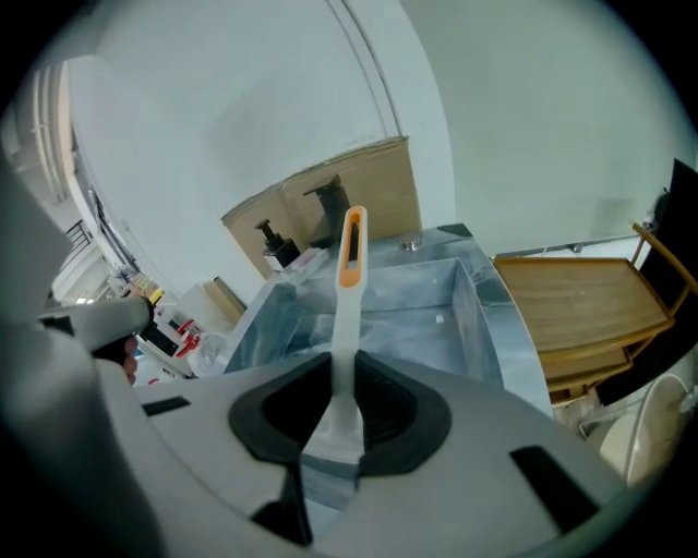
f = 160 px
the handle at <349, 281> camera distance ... 5 inches
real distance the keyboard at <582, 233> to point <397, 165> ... Not visible
